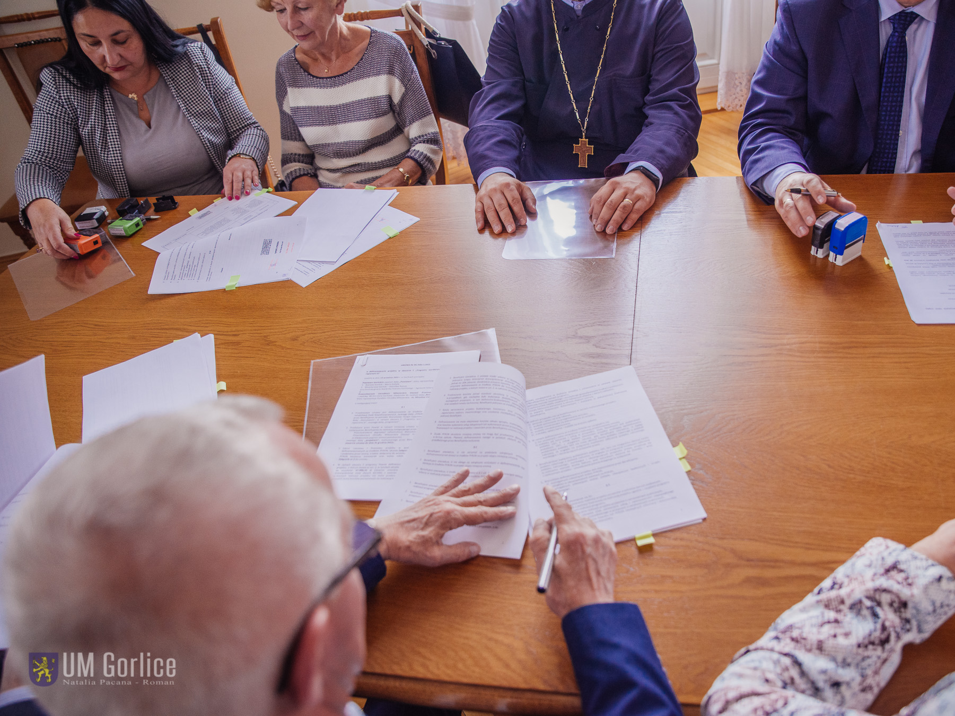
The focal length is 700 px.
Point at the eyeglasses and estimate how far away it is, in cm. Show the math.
Location: (355, 562)
Endpoints: (276, 692), (370, 527)
Size in the image = sqrt((370 - 276)**2 + (692 - 527)**2) = 190 px
Actual size ~ 14.0 cm
Depth = focal length * actual size / size in the image = 700 * 14.0 / 190 = 51.6 cm
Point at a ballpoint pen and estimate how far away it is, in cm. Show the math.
Location: (549, 557)
Endpoints: (540, 593), (564, 493)
Size in the image = sqrt((564 - 540)**2 + (593 - 493)**2) = 103 px
Actual size ~ 10.4 cm
Depth = focal length * actual size / size in the image = 700 * 10.4 / 103 = 70.7 cm
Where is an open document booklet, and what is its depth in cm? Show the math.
Location: (509, 438)
Endpoints: (332, 415), (686, 477)
Size in the image = sqrt((686 - 332)**2 + (477 - 415)**2) = 359 px
Actual size ~ 44.5 cm
Depth = focal length * actual size / size in the image = 700 * 44.5 / 359 = 86.8 cm
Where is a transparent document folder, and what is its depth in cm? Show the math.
Location: (342, 365)
Endpoints: (306, 401), (495, 330)
Size in the image = sqrt((495 - 306)**2 + (401 - 330)**2) = 202 px
Actual size ~ 29.3 cm
Depth = focal length * actual size / size in the image = 700 * 29.3 / 202 = 101.5 cm
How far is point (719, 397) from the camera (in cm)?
89.7
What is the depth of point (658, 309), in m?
1.05
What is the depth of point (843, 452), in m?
0.81
